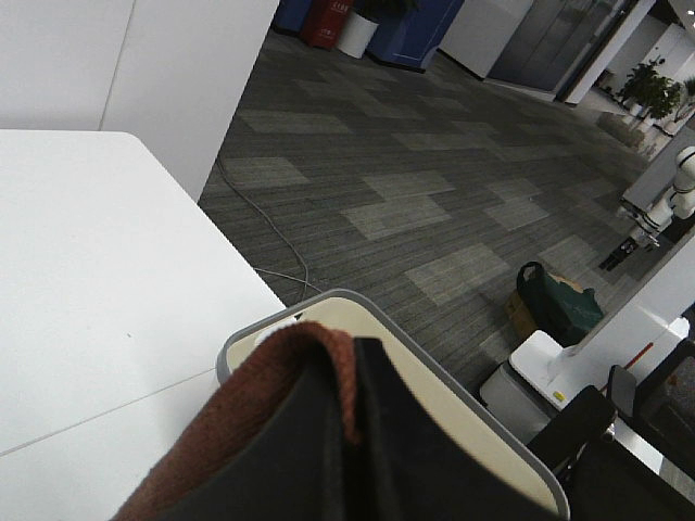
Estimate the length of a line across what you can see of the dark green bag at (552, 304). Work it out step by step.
Real size: about 25.9 cm
Endpoints: (537, 326), (567, 285)
Size in the image = sqrt((567 - 537)^2 + (326 - 285)^2) = 51 px
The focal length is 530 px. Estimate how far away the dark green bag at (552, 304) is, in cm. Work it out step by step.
Distance = focal length * real size / size in the image = 530 * 25.9 / 51 = 269.2 cm
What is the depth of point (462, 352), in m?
2.482
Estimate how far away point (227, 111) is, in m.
1.480
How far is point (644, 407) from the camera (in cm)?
153.3
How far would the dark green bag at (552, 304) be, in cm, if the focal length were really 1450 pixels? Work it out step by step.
Distance = focal length * real size / size in the image = 1450 * 25.9 / 51 = 736.4 cm
